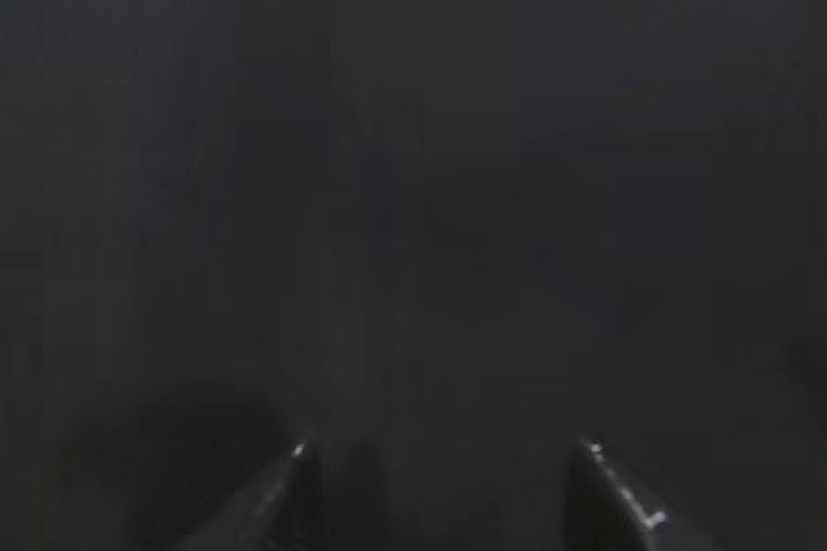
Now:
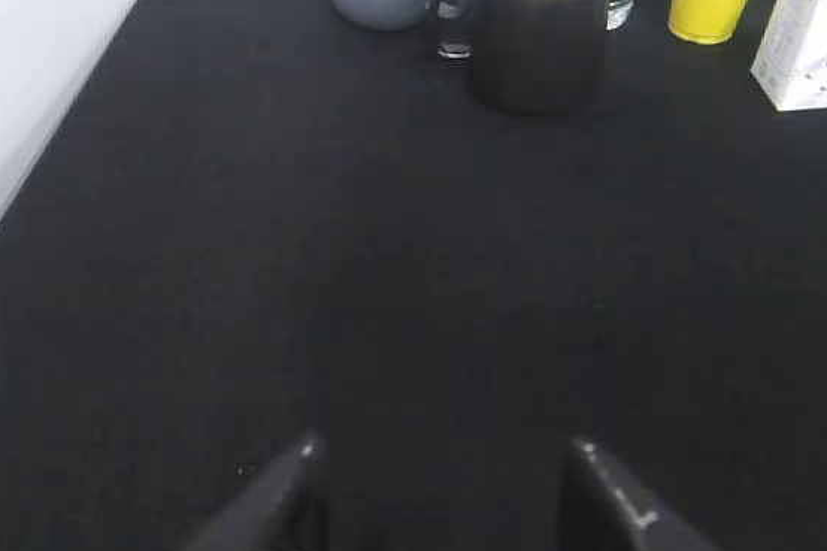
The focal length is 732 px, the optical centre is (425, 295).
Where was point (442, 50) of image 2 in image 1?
out of view
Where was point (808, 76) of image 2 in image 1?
out of view
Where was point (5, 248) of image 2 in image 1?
out of view
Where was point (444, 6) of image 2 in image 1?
out of view
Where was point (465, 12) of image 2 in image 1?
out of view
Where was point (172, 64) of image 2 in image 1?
out of view
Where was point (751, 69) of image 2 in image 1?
out of view
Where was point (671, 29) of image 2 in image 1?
out of view
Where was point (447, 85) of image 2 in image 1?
out of view
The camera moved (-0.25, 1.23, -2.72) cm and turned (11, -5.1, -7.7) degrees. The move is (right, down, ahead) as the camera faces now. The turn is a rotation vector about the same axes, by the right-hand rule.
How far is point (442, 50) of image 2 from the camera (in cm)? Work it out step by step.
Match in image 1: out of view, so can't triangulate
Depth ≈ 53.4 cm
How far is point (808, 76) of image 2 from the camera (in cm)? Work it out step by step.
Match in image 1: out of view, so can't triangulate
Depth ≈ 47.1 cm
